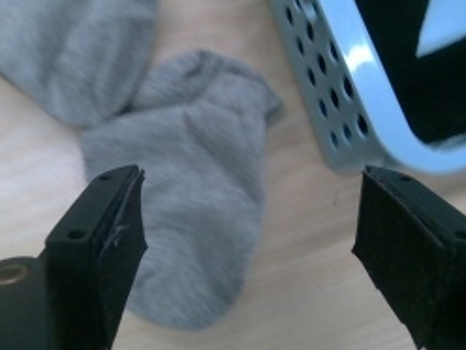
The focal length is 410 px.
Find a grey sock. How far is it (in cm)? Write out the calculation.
Position in the image: (188, 132)
Endpoints: (150, 319), (191, 53)
Size in the image = √((191 - 150)² + (319 - 53)²) = 269 px
Physical size ≈ 12.7 cm
Depth = focal length × physical size / size in the image = 410 × 12.7 / 269 = 19.4 cm
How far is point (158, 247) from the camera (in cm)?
18.9
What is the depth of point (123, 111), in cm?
19.5
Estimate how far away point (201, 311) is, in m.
0.187
